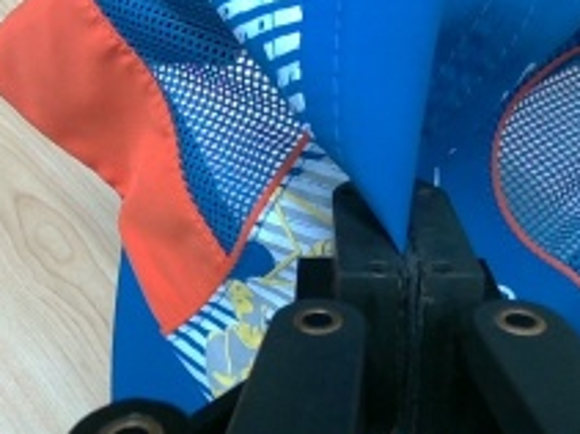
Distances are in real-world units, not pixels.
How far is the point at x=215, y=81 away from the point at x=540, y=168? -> 3 in
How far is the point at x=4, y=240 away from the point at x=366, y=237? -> 10 in
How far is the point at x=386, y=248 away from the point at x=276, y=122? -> 2 in
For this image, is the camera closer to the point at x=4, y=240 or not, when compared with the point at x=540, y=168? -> No
